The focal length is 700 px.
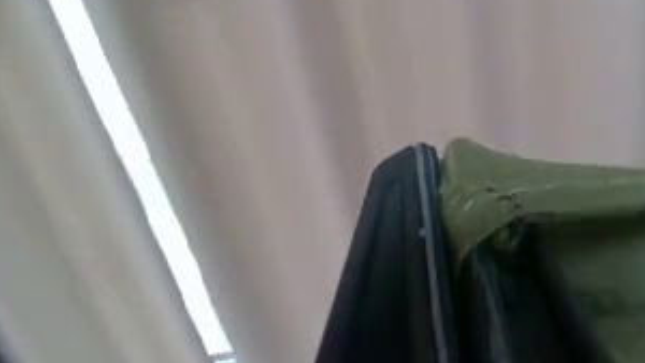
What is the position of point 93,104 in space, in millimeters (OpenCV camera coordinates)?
(-235, -80, 748)

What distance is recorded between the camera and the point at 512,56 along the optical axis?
80.0 cm

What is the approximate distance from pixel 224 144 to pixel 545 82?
1.263 ft

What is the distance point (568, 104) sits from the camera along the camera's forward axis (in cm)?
84.8

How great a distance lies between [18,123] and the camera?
753 millimetres

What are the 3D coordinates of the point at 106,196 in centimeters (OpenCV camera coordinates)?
(-24.2, 1.7, 81.3)

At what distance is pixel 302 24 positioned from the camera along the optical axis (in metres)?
0.737

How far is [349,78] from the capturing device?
78.2cm

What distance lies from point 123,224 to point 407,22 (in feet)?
1.307

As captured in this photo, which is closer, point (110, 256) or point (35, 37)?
point (35, 37)

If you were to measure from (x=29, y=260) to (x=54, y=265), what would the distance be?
0.028m

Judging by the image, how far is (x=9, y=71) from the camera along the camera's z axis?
0.725m

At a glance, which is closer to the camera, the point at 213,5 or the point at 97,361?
the point at 213,5

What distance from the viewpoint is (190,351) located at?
0.943 metres

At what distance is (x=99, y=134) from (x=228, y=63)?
0.514 ft

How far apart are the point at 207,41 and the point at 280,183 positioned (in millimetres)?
194

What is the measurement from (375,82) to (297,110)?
0.303 ft

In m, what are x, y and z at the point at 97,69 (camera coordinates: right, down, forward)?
(-0.224, -0.112, 0.728)

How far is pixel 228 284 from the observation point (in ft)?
2.933

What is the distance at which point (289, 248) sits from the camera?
0.895m
